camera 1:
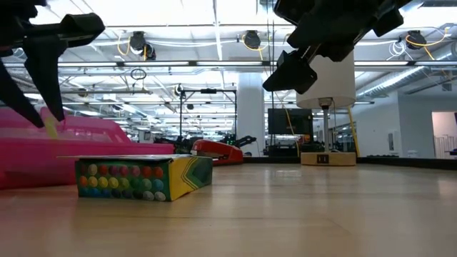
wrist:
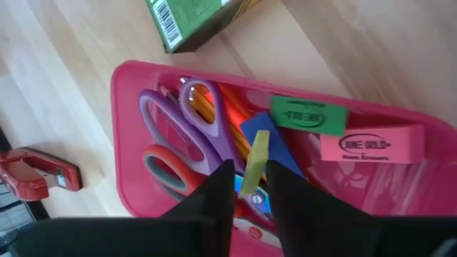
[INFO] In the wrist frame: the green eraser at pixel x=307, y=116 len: 0.045 meters
